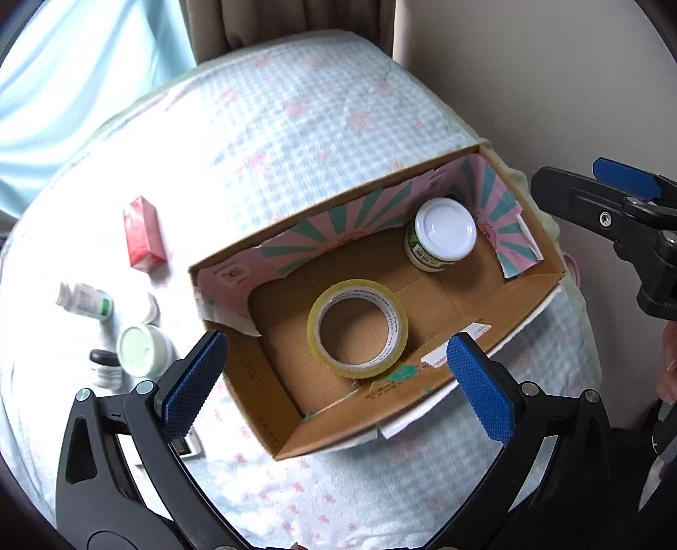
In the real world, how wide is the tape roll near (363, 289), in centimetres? 10.0 centimetres
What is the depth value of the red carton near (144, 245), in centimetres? 27.8 centimetres
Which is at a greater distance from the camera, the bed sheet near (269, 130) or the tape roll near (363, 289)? The bed sheet
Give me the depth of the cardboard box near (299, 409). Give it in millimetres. 256 millimetres
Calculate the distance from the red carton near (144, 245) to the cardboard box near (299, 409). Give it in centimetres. 28.6 centimetres
